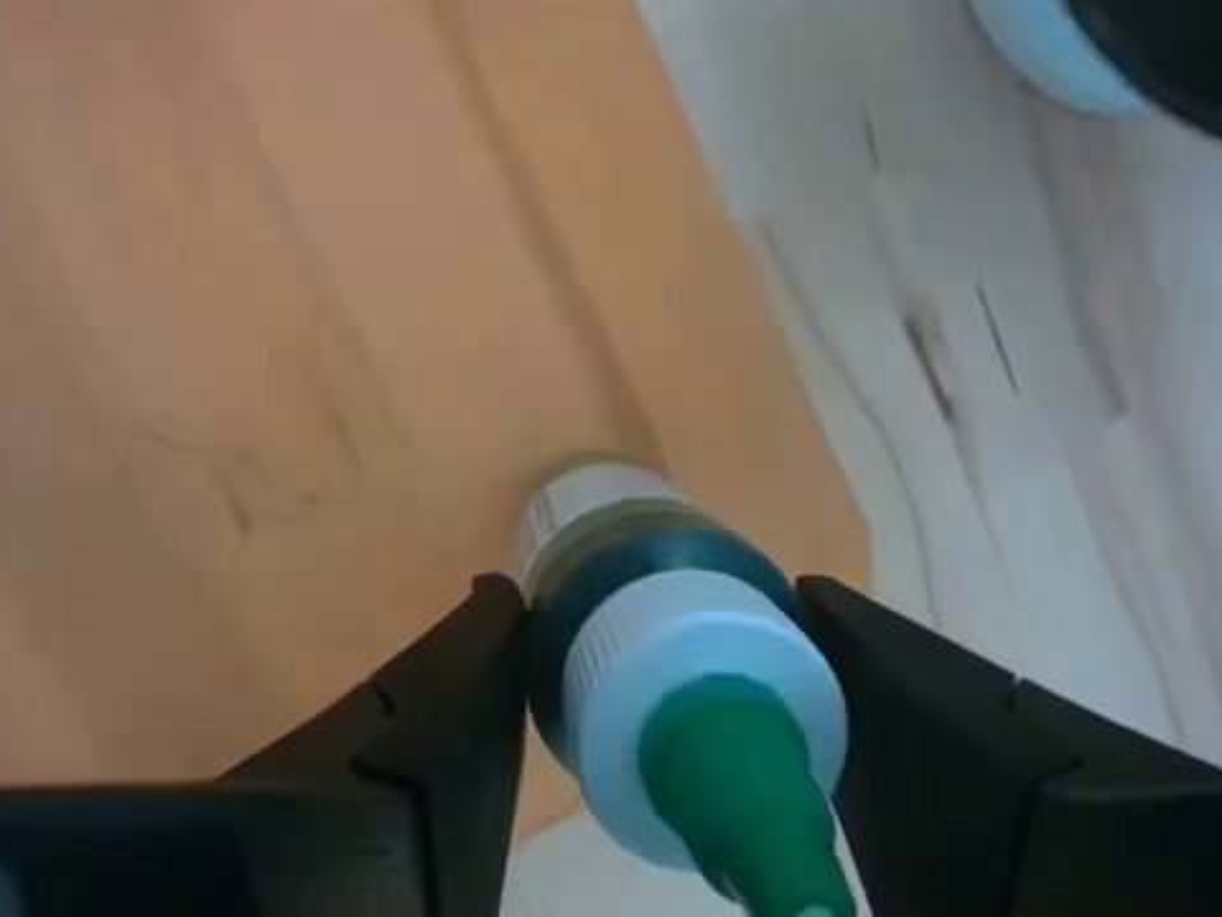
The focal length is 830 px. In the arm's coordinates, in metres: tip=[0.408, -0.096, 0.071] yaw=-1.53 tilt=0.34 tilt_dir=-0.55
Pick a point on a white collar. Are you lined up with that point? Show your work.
White collar: at (642, 668)
Where the gripper would land: (663, 604)
Gap right in the image ≈ -0.010 m
Gap up in the image ≈ 0.001 m
Image right, in the arm's axes = (cos(yaw), sin(yaw)) = (cos(-1.53), sin(-1.53)) = (0.041, -0.999)
Image up, in the arm's axes = (-sin(yaw), cos(yaw)) = (0.999, 0.041)
Move = gap right × image right + gap up × image up = -0.010 × (0.041, -0.999) + 0.001 × (0.999, 0.041) = (0.001, 0.010) m
New position = tip + move = (0.408, -0.096) + (0.001, 0.010) = (0.409, -0.086) m
Length of the move = √(0.001² + 0.010²) = 0.010 m
Lined up (within 0.02 m)? 0.010 < 0.02, so yes
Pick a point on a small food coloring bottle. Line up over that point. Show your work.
Small food coloring bottle: at (632, 599)
Where the gripper would land: (663, 604)
Gap right in the image ≈ -0.010 m
Gap up in the image ≈ 0.006 m
Image right, in the arm's axes = (cos(yaw), sin(yaw)) = (cos(-1.53), sin(-1.53)) = (0.041, -0.999)
Image up, in the arm's axes = (-sin(yaw), cos(yaw)) = (0.999, 0.041)
Move = gap right × image right + gap up × image up = -0.010 × (0.041, -0.999) + 0.006 × (0.999, 0.041) = (0.006, 0.010) m
New position = tip + move = (0.408, -0.096) + (0.006, 0.010) = (0.414, -0.086) m
Length of the move = √(0.006² + 0.010²) = 0.012 m
Lined up before moving (within 0.02 m)? 0.012 < 0.02, so yes
